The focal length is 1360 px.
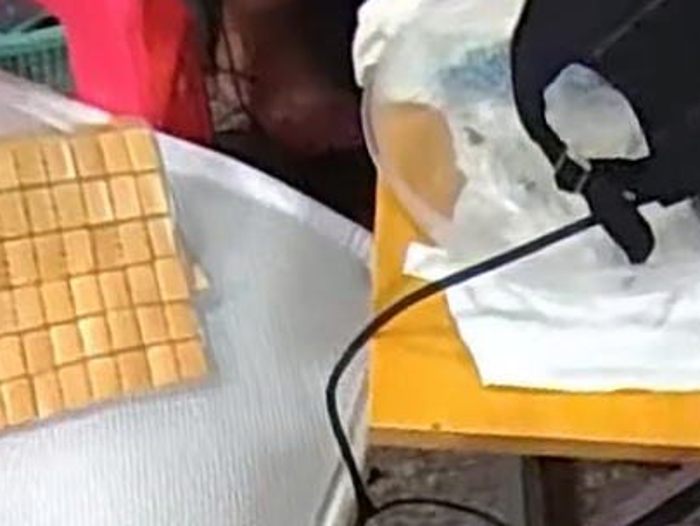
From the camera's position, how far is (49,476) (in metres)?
0.800

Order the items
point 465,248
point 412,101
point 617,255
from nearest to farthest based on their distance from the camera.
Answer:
point 617,255, point 465,248, point 412,101

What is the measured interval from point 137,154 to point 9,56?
0.225 m

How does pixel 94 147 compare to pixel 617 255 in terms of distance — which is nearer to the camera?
pixel 617 255

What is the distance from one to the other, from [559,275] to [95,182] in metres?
0.340

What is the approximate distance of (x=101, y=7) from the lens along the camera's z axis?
108.4 cm

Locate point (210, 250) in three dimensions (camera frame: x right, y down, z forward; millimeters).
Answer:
(-99, -9, 956)

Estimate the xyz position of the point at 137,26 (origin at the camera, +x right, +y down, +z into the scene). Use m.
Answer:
(-0.174, -0.193, 1.118)

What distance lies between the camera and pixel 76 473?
0.802m

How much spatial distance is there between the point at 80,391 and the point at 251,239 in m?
0.184

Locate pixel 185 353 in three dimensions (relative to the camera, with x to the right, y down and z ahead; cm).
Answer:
(-10.2, 5.6, 83.9)

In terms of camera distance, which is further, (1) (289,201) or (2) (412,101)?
(1) (289,201)

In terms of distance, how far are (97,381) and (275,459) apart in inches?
5.09

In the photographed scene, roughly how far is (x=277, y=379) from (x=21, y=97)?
30.7cm

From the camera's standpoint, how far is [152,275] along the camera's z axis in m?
0.873

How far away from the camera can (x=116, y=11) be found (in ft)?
3.584

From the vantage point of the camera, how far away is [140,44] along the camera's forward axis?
3.742 ft

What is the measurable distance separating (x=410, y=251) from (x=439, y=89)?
0.133 m

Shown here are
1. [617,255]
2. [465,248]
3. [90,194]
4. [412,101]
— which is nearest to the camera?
[617,255]

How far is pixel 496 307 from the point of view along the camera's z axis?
68.8 cm

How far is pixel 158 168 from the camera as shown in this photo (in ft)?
2.968

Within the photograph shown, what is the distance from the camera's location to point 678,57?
2.035 feet

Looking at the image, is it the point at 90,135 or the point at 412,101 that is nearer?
the point at 412,101
